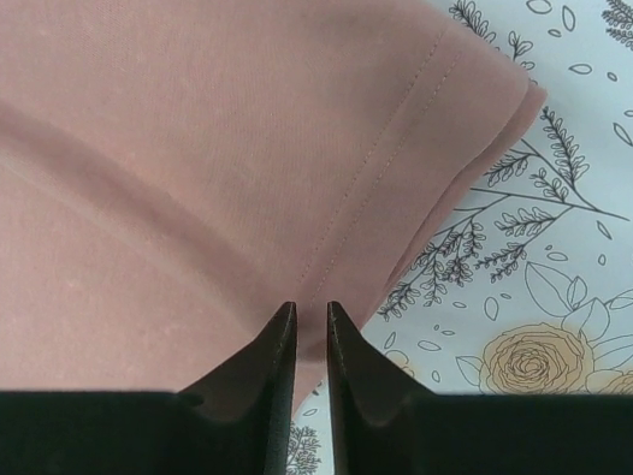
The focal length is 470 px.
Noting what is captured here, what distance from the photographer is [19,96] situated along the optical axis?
16.5 cm

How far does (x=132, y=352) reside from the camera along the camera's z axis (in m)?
0.21

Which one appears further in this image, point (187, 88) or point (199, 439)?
point (187, 88)

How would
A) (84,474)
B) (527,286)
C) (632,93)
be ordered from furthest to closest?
(527,286) > (632,93) > (84,474)

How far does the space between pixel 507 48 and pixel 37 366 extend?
0.769ft

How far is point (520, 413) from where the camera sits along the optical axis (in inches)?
1.28

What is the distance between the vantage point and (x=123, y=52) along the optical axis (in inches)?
5.98

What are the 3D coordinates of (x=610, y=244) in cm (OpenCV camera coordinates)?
(9.6, 0.2, 15.4)

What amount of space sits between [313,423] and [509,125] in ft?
0.48

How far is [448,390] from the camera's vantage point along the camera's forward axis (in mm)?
188

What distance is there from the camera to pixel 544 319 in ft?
0.55

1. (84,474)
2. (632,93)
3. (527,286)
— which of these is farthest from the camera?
(527,286)

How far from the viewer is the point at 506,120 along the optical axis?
13.9cm

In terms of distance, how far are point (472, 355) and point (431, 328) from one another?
19mm

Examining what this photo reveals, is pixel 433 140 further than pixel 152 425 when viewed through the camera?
Yes

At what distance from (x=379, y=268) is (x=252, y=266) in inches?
1.85

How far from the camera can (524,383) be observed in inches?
7.11

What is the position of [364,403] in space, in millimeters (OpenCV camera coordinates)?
(7, 26, 72)

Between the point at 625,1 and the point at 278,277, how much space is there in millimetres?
132

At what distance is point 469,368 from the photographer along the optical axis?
18.2 cm

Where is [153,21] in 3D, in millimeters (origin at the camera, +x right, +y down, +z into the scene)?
(-50, -67, 146)

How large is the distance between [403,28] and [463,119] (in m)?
0.03

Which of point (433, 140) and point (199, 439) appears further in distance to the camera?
point (433, 140)
